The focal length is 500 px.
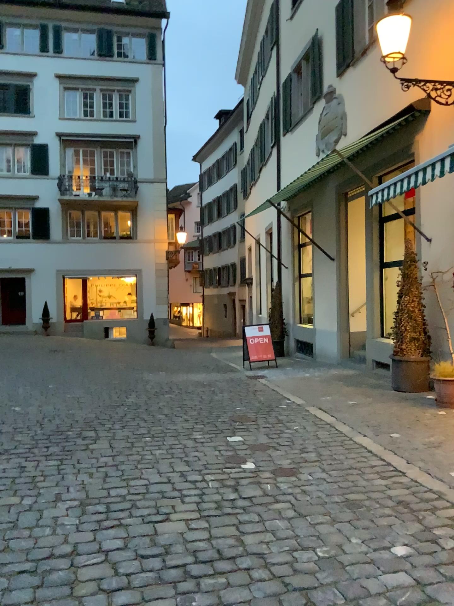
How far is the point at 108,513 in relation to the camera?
3105mm

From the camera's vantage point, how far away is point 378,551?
2.66m

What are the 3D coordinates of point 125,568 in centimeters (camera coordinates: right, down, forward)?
(-50, 135, 249)

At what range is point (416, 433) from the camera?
4.84 meters

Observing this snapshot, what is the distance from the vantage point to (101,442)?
4.62 m

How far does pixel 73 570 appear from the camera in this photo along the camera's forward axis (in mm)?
2463

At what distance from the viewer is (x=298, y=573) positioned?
2459 millimetres

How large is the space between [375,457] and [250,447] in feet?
3.59

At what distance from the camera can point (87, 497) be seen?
337 centimetres

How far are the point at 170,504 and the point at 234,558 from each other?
2.58 feet

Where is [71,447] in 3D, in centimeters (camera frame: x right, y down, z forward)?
(-138, 135, 447)

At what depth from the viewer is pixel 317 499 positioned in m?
3.36

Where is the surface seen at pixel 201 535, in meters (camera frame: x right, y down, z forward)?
(-0.14, 1.35, 2.85)

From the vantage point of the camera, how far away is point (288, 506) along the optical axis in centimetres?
324
